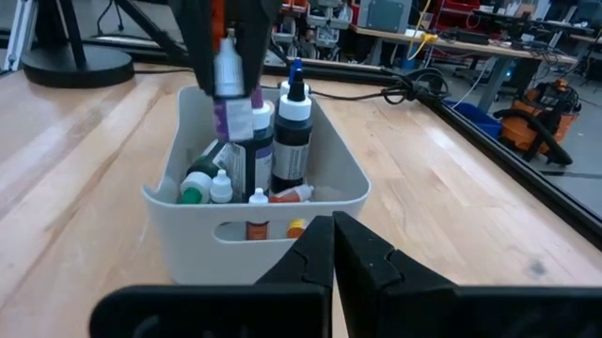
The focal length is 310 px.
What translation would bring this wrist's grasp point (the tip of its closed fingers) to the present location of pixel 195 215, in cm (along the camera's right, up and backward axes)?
(-6.9, -0.6, -5.8)

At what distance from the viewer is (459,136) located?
1.646 feet

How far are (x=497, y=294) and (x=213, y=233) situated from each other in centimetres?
16.1

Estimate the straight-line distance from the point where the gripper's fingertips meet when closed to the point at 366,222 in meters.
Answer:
0.194

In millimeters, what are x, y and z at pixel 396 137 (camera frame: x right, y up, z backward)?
(142, 51, -465)

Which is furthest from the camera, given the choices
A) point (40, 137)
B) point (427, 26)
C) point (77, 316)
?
point (427, 26)

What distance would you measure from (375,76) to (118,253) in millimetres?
604

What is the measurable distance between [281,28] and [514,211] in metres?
2.006

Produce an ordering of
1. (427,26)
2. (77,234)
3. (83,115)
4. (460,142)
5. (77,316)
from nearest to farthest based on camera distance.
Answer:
(77,316) → (77,234) → (83,115) → (460,142) → (427,26)

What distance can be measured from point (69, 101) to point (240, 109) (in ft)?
1.325

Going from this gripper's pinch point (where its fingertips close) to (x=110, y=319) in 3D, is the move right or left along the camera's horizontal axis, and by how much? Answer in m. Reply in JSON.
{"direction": "left", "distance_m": 0.034}

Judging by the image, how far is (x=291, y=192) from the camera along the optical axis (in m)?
0.278

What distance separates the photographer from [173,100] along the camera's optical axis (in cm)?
47.1

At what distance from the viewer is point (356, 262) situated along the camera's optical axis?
2.96 inches

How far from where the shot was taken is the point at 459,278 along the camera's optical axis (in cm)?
25.1

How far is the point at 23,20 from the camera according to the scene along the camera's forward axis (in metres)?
0.504

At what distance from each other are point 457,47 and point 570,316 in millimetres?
2524

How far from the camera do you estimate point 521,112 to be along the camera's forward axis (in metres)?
2.325

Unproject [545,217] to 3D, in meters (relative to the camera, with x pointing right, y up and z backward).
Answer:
(0.270, -0.052, -0.339)

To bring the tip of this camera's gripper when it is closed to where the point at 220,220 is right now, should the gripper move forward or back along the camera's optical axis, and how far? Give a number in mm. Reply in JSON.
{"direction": "forward", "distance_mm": 63}

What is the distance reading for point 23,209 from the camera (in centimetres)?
24.8

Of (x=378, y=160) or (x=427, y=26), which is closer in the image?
(x=378, y=160)

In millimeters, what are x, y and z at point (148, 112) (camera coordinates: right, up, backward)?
(-217, 82, -427)

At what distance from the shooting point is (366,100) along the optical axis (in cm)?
59.1

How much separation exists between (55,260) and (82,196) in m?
0.073

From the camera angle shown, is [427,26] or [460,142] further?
[427,26]

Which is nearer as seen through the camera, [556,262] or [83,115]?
[556,262]
